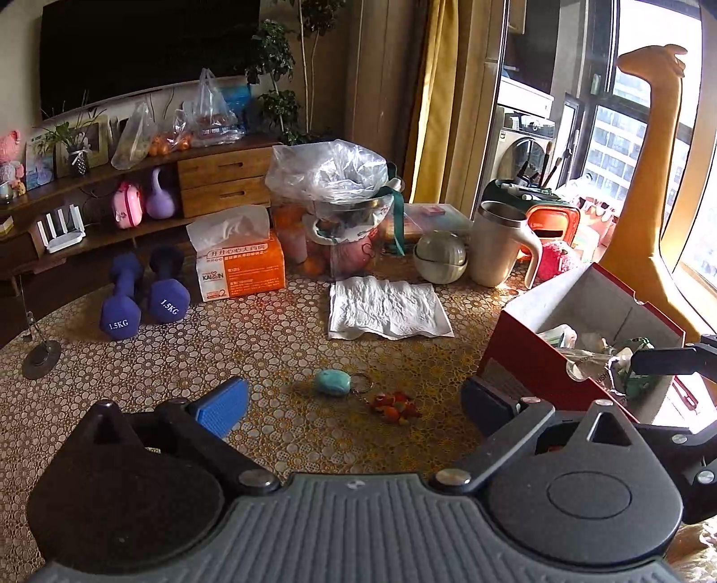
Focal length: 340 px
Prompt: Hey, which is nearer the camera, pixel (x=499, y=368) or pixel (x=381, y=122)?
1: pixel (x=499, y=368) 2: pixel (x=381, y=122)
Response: 1

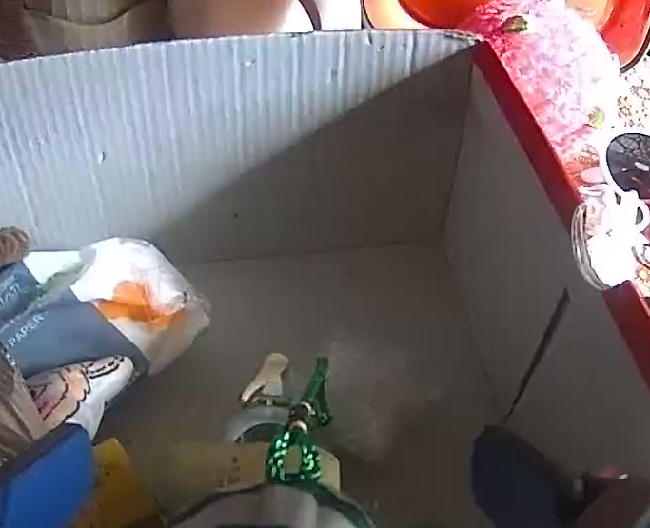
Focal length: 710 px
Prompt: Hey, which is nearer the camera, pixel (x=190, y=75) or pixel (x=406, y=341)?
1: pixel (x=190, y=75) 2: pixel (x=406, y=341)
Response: 1

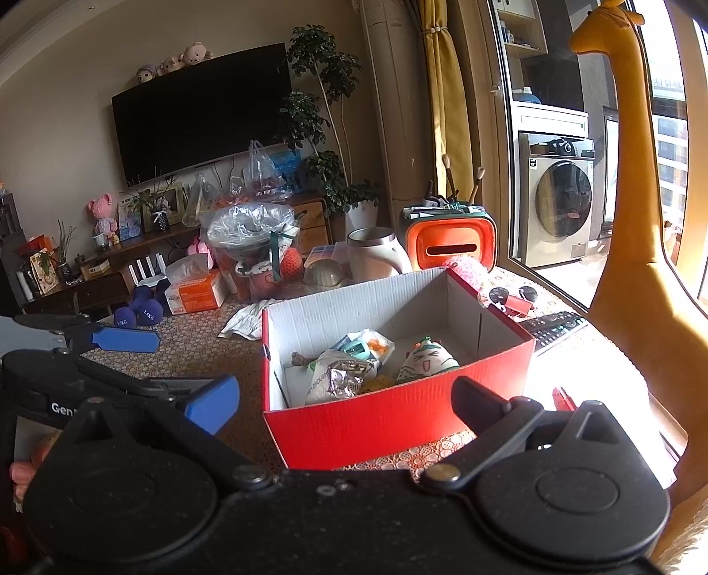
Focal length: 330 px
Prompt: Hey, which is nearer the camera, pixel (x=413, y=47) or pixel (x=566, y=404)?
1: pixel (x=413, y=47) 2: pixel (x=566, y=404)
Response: 2

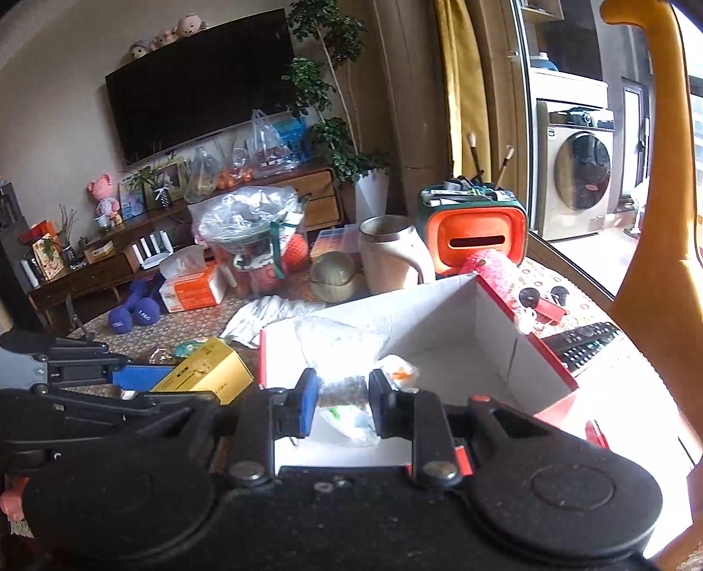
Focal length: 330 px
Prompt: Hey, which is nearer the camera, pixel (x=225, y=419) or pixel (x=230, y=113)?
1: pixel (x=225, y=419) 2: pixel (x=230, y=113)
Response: 1

